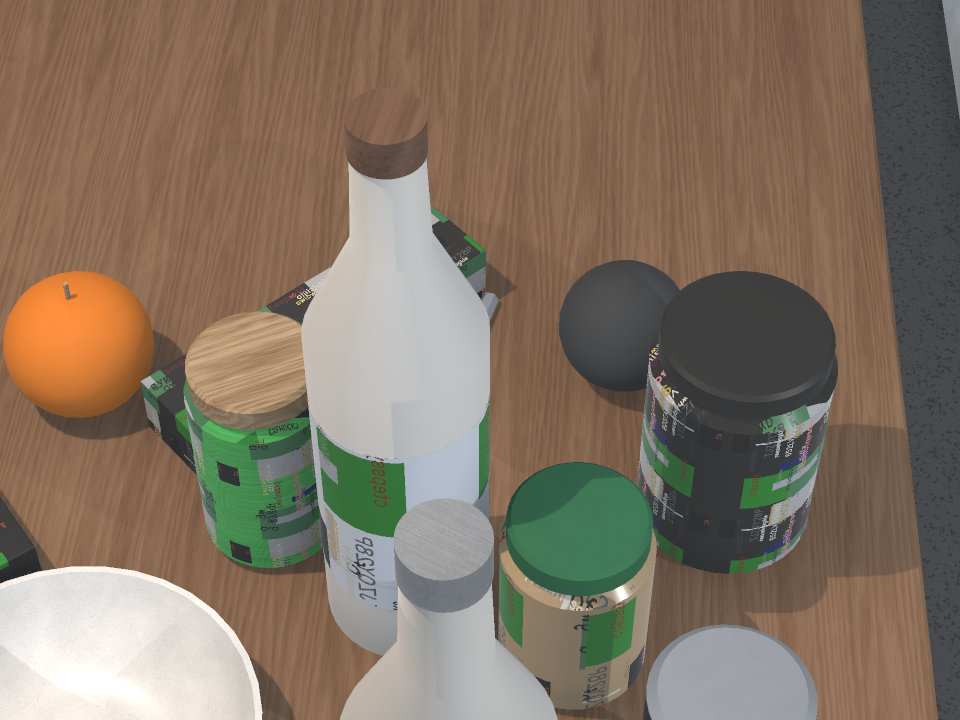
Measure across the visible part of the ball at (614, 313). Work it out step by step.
True size: about 6.4 cm
Endpoints: (591, 382), (633, 261)
Apparent size = sqrt((633 - 591)^2 + (382 - 261)^2) = 128 px
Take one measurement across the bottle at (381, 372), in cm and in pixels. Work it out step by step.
True size: about 7.4 cm
Endpoints: (305, 372), (489, 372)
Apparent size = 489 - 305 = 184 px
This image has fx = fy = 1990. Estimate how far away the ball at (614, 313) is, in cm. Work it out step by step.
Depth = focal length * true size / apparent size = 1990 * 6.4 / 128 = 99.5 cm
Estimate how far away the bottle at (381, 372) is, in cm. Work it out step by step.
Depth = focal length * true size / apparent size = 1990 * 7.4 / 184 = 80.0 cm
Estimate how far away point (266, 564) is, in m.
0.940
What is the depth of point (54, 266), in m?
1.079
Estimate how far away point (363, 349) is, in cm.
76.7
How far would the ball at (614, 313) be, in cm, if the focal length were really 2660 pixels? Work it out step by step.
Depth = focal length * true size / apparent size = 2660 * 6.4 / 128 = 133.0 cm
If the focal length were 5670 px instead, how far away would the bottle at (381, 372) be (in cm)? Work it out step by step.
Depth = focal length * true size / apparent size = 5670 * 7.4 / 184 = 228.0 cm
